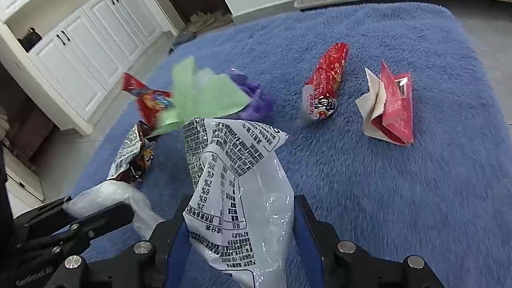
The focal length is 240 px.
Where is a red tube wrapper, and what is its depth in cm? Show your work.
Pixel: (327, 89)
Edge pixels: (308, 79), (339, 86)
Size in pixels = sqrt((339 - 308)^2 + (86 - 79)^2) = 32 px
True size ≈ 3.1 cm
Distance = focal length * true size / size in pixels = 240 * 3.1 / 32 = 23.2 cm
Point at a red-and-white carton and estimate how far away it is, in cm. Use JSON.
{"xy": [390, 109], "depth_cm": 14.9}
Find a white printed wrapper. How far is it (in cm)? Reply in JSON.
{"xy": [243, 204], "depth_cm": 10.6}
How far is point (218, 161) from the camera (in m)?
0.108
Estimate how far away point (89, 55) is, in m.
1.828
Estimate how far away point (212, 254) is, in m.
0.094
